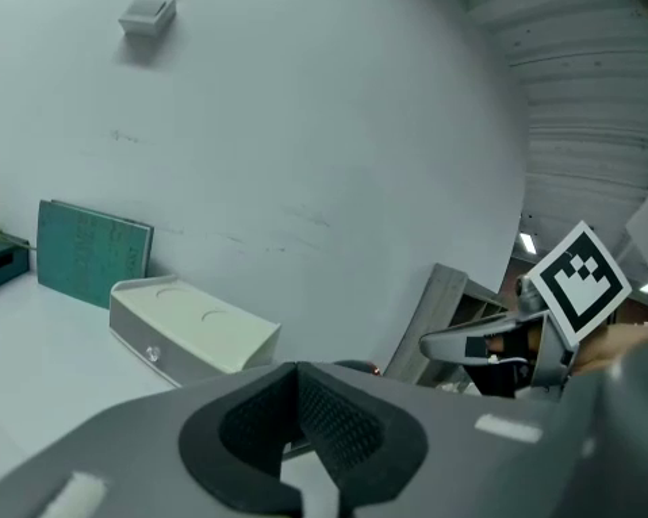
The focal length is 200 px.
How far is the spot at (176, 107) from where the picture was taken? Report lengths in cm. About 27.6 centimeters.
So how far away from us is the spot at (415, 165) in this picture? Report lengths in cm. About 56.7 centimeters.
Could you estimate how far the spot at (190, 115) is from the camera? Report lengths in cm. About 29.3 centimeters.
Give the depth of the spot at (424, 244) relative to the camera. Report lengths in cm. About 66.3 centimeters.
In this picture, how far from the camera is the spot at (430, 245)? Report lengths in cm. About 68.1 centimeters.
